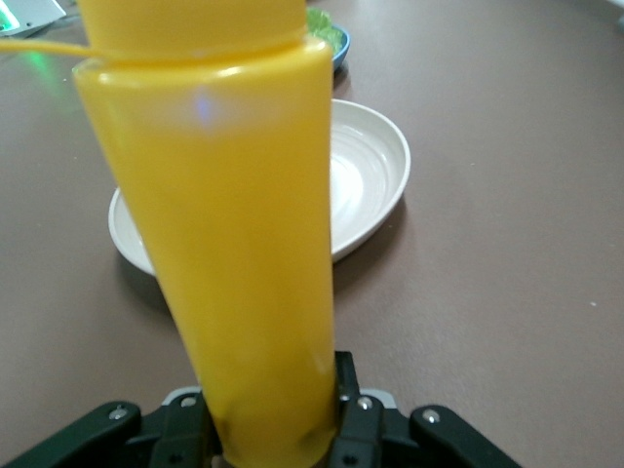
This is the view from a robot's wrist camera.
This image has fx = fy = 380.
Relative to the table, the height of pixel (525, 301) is 0 mm.
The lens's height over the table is 162 mm.
